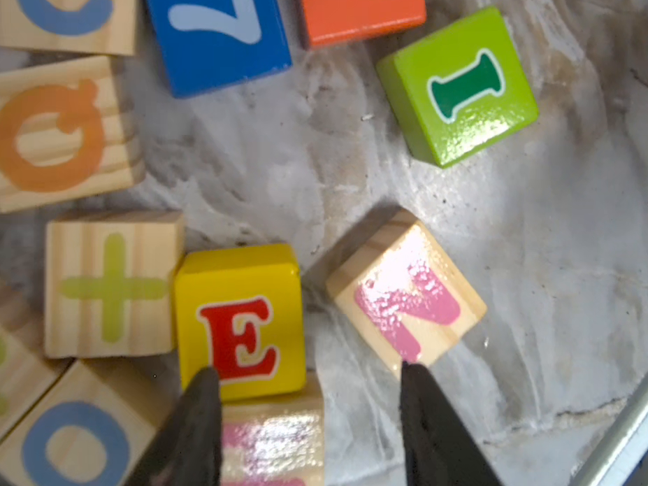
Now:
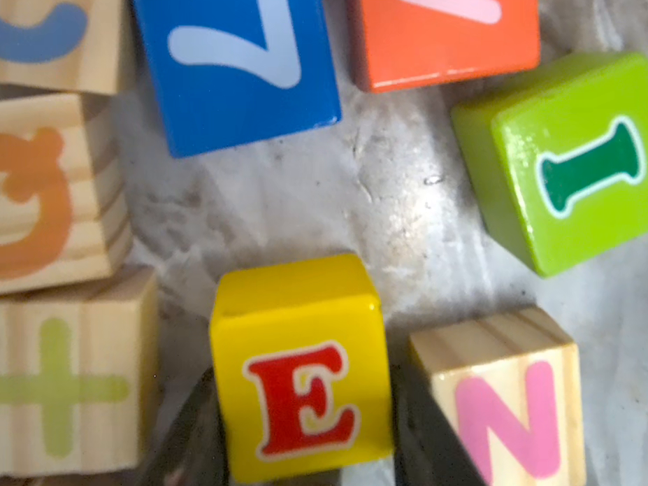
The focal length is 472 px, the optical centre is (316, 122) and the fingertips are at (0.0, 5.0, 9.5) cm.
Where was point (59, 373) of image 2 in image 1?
[116, 276]
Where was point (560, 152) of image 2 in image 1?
[443, 76]
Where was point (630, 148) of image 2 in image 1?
[493, 71]
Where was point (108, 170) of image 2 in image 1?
[128, 114]
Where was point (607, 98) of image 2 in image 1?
[472, 36]
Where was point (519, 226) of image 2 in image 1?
[422, 133]
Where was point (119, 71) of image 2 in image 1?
[135, 39]
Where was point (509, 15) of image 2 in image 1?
out of view
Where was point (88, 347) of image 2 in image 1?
[139, 256]
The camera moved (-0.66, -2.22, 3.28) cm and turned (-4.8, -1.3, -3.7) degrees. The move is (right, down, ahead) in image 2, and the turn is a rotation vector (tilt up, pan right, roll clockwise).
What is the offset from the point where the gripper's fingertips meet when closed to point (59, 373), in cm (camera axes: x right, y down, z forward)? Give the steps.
Match in image 1: (116, 276)
Lens distortion: small
Without the rotation = (116, 276) rotated by (4.8, 1.3, 3.7) degrees = (125, 220)
Shift in y = 220 − 373 = -153 px
Pixels from centre = 220 − 122 = 98 px
Depth = (focal length × move down − pixels from centre × move ahead) / shift = (472 × (-2.22) − 98 × 3.28) / (-153) = (-1047.84 − 321.44) / (-153) = -1369.28 / (-153) = 8.9 cm
Right of the camera ≈ -4.9 cm
Down from the camera ≈ 4.4 cm
From the fingertips = (right, down, depth) − fingertips = (-4.9, 4.4, 8.9) − (0.0, 5.0, 9.5) = (-4.9, -0.6, -0.6) cm
Between the fingers? maybe
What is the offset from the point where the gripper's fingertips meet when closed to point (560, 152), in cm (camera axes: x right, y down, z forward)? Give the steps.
Match in image 1: (443, 76)
Lens distortion: small
Without the rotation = (443, 76) rotated by (4.8, 1.3, 3.7) degrees = (460, 44)
Shift in y = 44 − 152 = -108 px
Pixels from centre = 44 − 122 = -78 px
Depth = (focal length × move down − pixels from centre × move ahead) / shift = (472 × (-2.22) − (-78) × 3.28) / (-108) = (-1047.84 − (-255.84)) / (-108) = -792 / (-108) = 7.3 cm
Right of the camera = (x − centre x) × depth / focal length = (560 − 316) × 7.3 / 472 = 3.8 cm
Down from the camera = (y − centre y) × depth / focal length = (152 − 122) × 7.3 / 472 = 0.5 cm
From the fingertips = (right, down, depth) − fingertips = (3.8, 0.5, 7.3) − (0.0, 5.0, 9.5) = (3.8, -4.5, -2.2) cm
Between the fingers? no
